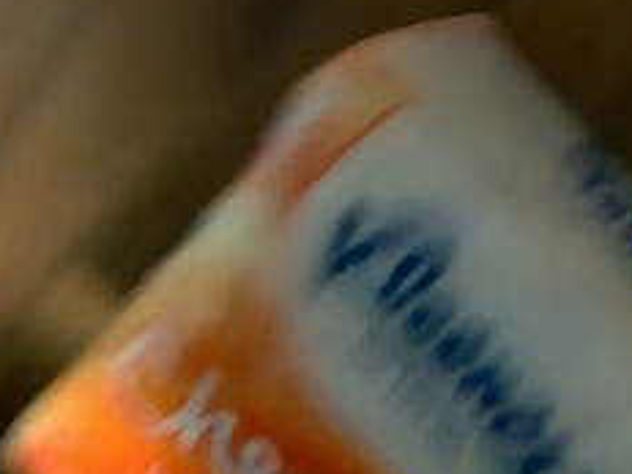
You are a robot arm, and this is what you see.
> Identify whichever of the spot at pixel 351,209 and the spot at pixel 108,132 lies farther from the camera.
the spot at pixel 108,132
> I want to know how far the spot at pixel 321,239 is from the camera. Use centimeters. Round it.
7 centimetres
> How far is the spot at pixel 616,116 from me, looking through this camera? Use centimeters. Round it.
8 centimetres
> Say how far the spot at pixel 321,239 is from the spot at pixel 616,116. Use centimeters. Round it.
3 centimetres
